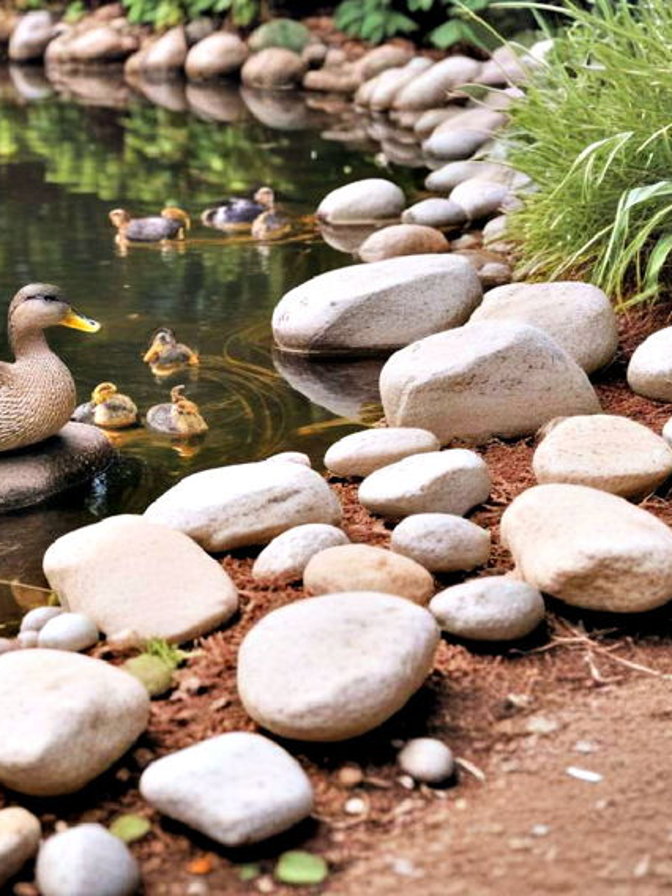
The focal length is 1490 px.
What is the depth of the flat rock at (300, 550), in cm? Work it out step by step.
Edge pixels: (256, 580), (332, 525)
True size ~ 25.7 cm
Size in the image = sqrt((332 - 256)**2 + (580 - 525)**2) = 94 px
Distance from the camera = focal length * true size / size in the image = 1490 * 25.7 / 94 = 407.4 cm
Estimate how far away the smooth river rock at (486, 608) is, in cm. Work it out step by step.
Edge pixels: (432, 616), (545, 603)
True size ~ 27.4 cm
Size in the image = sqrt((545 - 432)**2 + (616 - 603)**2) = 114 px
Distance from the camera = focal length * true size / size in the image = 1490 * 27.4 / 114 = 358.1 cm
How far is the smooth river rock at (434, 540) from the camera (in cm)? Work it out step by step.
Edge pixels: (389, 543), (491, 543)
True size ~ 27.1 cm
Size in the image = 491 - 389 = 102 px
Distance from the camera = focal length * true size / size in the image = 1490 * 27.1 / 102 = 395.9 cm
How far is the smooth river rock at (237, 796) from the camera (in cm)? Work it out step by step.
Edge pixels: (139, 790), (313, 790)
True size ~ 34.3 cm
Size in the image = 313 - 139 = 174 px
Distance from the camera = focal length * true size / size in the image = 1490 * 34.3 / 174 = 293.7 cm
